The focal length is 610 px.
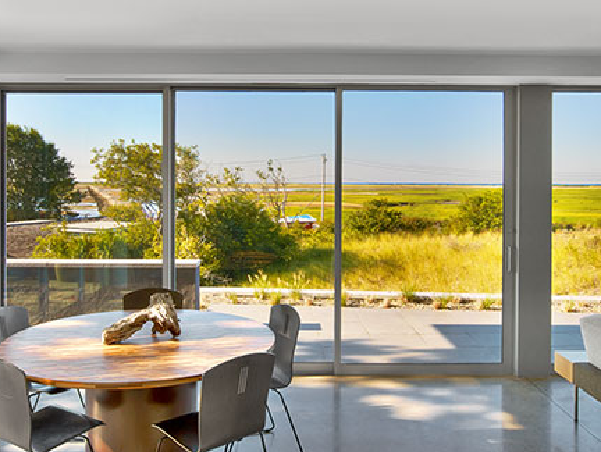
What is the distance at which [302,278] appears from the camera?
5500mm

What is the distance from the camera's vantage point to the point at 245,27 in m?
4.03

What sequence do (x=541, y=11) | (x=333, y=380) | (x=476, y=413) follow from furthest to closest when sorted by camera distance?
(x=333, y=380) → (x=476, y=413) → (x=541, y=11)

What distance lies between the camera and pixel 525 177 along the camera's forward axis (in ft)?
17.6

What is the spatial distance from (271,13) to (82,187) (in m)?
2.60

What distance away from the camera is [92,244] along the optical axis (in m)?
5.37

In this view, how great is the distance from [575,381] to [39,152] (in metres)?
4.62

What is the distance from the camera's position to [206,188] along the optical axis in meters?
5.39

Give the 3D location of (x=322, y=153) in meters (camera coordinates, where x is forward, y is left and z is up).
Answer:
(5.41, -0.19, 0.64)

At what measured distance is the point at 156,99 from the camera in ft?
17.4

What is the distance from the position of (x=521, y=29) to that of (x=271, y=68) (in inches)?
73.5

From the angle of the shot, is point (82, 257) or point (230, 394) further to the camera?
point (82, 257)

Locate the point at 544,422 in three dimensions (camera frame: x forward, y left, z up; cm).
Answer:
(435, -169, -136)

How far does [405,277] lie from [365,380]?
969mm

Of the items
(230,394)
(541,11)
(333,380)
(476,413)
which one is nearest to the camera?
(230,394)

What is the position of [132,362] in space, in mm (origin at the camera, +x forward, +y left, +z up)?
(3010, 822, -665)

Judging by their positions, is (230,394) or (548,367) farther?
(548,367)

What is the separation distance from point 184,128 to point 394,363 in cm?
278

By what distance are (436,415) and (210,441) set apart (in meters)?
2.24

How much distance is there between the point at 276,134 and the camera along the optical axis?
17.7 ft

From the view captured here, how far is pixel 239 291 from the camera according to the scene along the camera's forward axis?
5.46 metres

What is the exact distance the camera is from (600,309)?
561 cm

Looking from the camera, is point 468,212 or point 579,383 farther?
point 468,212
